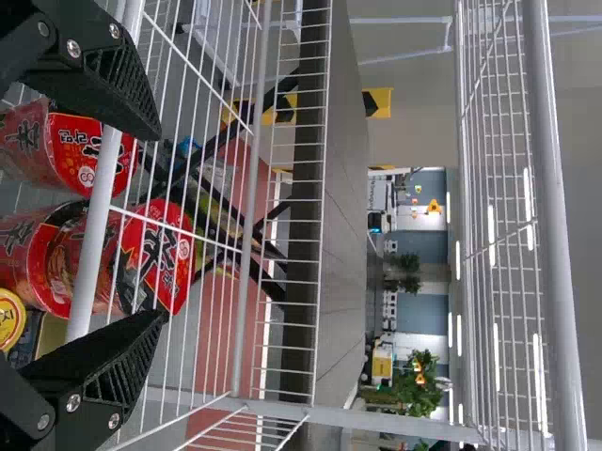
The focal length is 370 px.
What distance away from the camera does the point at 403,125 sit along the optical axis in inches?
68.25

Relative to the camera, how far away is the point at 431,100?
153.2cm

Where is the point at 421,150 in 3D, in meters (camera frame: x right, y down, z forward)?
(0.626, -0.391, 1.989)

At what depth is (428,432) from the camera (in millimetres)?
388

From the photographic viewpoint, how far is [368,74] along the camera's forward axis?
1.62 m

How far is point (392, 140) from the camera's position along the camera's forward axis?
1.90 meters

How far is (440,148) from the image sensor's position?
1947mm

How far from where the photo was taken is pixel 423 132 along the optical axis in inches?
70.60

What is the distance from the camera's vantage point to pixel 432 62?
5.090 feet

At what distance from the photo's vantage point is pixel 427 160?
2.11 meters
